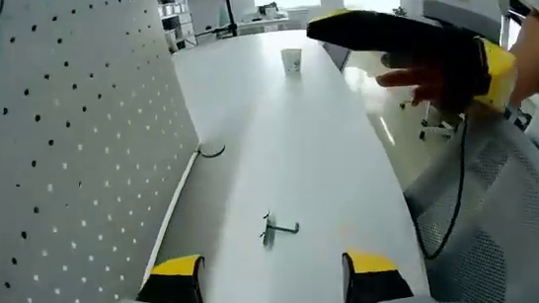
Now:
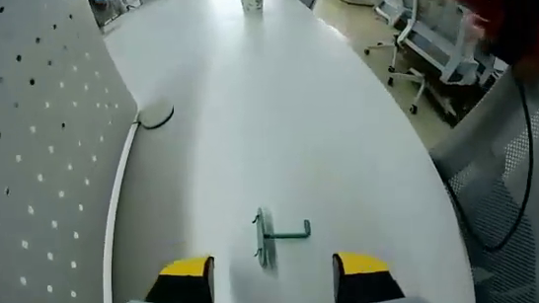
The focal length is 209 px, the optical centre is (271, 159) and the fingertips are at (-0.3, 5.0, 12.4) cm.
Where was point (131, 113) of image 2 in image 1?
[193, 143]
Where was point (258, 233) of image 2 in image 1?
[265, 222]
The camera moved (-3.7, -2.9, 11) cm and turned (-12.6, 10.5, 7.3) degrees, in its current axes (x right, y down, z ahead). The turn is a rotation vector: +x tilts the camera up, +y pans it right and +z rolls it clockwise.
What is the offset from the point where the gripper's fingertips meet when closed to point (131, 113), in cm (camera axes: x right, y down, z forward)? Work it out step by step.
In image 1: (193, 143)
Lens distortion: too large to triangulate
Depth ≈ 23.0 cm
Right of the camera ≈ -18.7 cm
Down from the camera ≈ -6.0 cm
From the fingertips = (right, down, depth) - fingertips = (-18.7, -6.0, 23.0) - (-0.3, 5.0, 12.4) = (-18.4, -11.0, 10.6) cm
Is that point where the fingertips would close? no
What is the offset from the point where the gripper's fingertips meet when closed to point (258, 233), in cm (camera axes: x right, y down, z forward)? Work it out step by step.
In image 1: (265, 222)
Lens distortion: small
With the camera's turn undone = (265, 222) rotated by (12.6, -10.5, -7.3) degrees = (232, 178)
Shift in y = 178 - 233 = -55 px
Pixels from centre = 178 - 159 = 19 px
Depth = (focal length × move down - pixels from centre × move ahead) / shift = (209 × (-2.9) - 19 × 11) / (-55) = (-606.1 - 209) / (-55) = -815.1 / (-55) = 14.8 cm
Right of the camera ≈ -1.0 cm
Down from the camera ≈ 5.5 cm
From the fingertips = (right, down, depth) - fingertips = (-1.0, 5.5, 14.8) - (-0.3, 5.0, 12.4) = (-0.7, 0.5, 2.4) cm
Is that point where the fingertips would close? no
